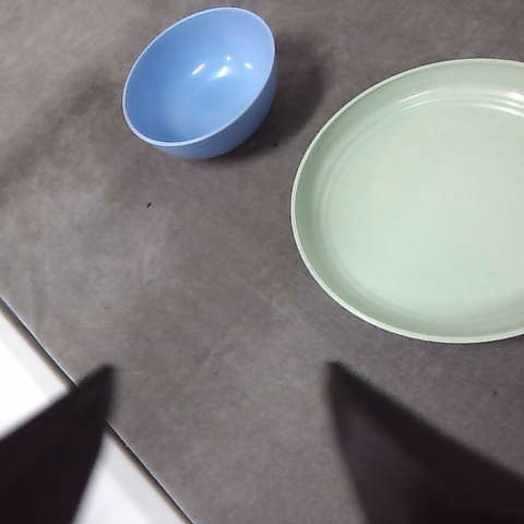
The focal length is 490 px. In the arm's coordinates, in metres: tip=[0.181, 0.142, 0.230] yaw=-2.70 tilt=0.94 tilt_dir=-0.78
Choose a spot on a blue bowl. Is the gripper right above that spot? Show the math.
Blue bowl: at (199, 93)
Where the gripper would land: (366, 465)
Error right in the picture ≈ -0.102 m
Error up in the picture ≈ 0.317 m
Picture right, in the arm's axes = (cos(yaw), sin(yaw)) = (cos(-2.70), sin(-2.70)) = (-0.904, -0.427)
Picture up, in the arm's axes = (-sin(yaw), cos(yaw)) = (0.427, -0.904)
Move = error right × picture right + error up × picture up = -0.102 × (-0.904, -0.427) + 0.317 × (0.427, -0.904) = (0.228, -0.243) m
Goal = tip + move = (0.181, 0.142) + (0.228, -0.243) = (0.409, -0.101) m
Length of the move = √(0.228² + (-0.243)²) = 0.333 m
Lined up (within 0.02 m)? 0.333 ≥ 0.02, so no
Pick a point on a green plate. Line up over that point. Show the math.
Green plate: at (426, 188)
Where the gripper would land: (366, 465)
Error right in the picture ≈ 0.065 m
Error up in the picture ≈ 0.173 m
Picture right, in the arm's axes = (cos(yaw), sin(yaw)) = (cos(-2.70), sin(-2.70)) = (-0.904, -0.427)
Picture up, in the arm's axes = (-sin(yaw), cos(yaw)) = (0.427, -0.904)
Move = error right × picture right + error up × picture up = 0.065 × (-0.904, -0.427) + 0.173 × (0.427, -0.904) = (0.015, -0.184) m
Goal = tip + move = (0.181, 0.142) + (0.015, -0.184) = (0.196, -0.042) m
Length of the move = √(0.015² + (-0.184)²) = 0.185 m
Lined up before the move (within 0.02 m)? 0.185 ≥ 0.02, so no
